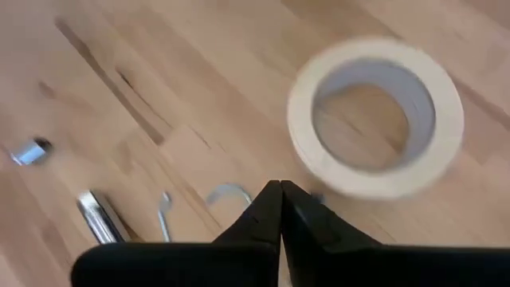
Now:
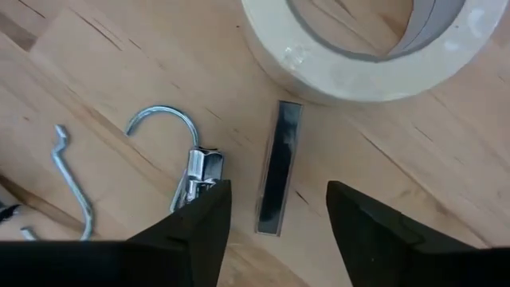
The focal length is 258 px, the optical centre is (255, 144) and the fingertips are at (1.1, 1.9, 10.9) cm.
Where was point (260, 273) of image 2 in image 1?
out of view
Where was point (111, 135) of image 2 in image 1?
[197, 205]
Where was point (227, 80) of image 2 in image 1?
[275, 172]
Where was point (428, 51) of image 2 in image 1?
[412, 165]
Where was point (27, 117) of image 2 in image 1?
[149, 188]
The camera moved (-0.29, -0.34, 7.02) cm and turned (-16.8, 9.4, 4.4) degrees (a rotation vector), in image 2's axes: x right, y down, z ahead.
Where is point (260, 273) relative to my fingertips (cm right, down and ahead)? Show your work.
Same point in image 1: out of view, so can't triangulate
Depth ~ 15.4 cm
Right of the camera = (x - centre x) * depth / focal length = (260 - 255) * 15.4 / 258 = 0.3 cm
Down from the camera = (y - centre y) * depth / focal length = (273 - 144) * 15.4 / 258 = 7.7 cm
From the fingertips = (right, down, depth) - fingertips = (0.3, 7.7, 15.4) - (1.1, 1.9, 10.9) = (-0.8, 5.8, 4.5) cm
Would closing now pinch that exact spot? no
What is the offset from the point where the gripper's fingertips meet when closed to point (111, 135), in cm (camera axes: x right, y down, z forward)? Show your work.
Same point in image 1: (197, 205)
Lens distortion: small
With the camera's turn undone = (197, 205) rotated by (16.8, -9.4, -4.4) degrees = (155, 135)
Parallax in x = 155 - 111 = 44 px
Pixels from centre = 155 - 255 = -100 px
Depth = (focal length * move right - pixels from centre * move ahead) / parallax = (258 * (-0.29) - (-100) * 7.02) / 44 = (-74.82 - (-702)) / 44 = 627.18 / 44 = 14.3 cm
Right of the camera = (x - centre x) * depth / focal length = (111 - 255) * 14.3 / 258 = -8.0 cm
Down from the camera = (y - centre y) * depth / focal length = (135 - 144) * 14.3 / 258 = -0.5 cm
From the fingertips = (right, down, depth) - fingertips = (-8.0, -0.5, 14.3) - (1.1, 1.9, 10.9) = (-9.1, -2.4, 3.4) cm
Would closing now pinch that exact spot? no
